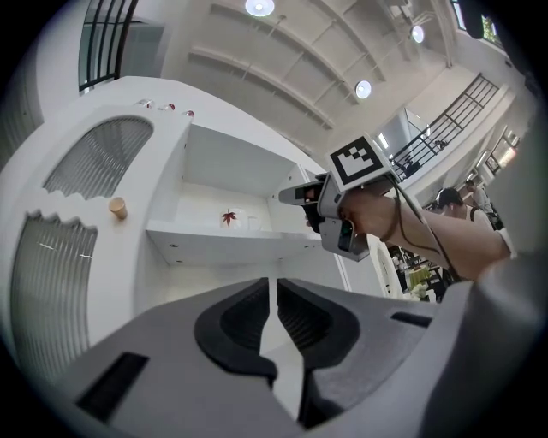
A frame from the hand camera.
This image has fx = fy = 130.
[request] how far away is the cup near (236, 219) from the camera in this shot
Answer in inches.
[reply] 12.1 in
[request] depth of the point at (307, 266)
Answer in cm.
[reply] 38.7 cm
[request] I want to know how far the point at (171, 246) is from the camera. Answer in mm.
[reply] 189 mm
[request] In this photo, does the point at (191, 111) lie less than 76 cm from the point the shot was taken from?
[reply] yes
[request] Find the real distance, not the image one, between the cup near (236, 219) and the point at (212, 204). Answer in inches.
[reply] 8.8 in
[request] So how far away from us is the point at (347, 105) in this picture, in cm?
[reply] 372.1 cm
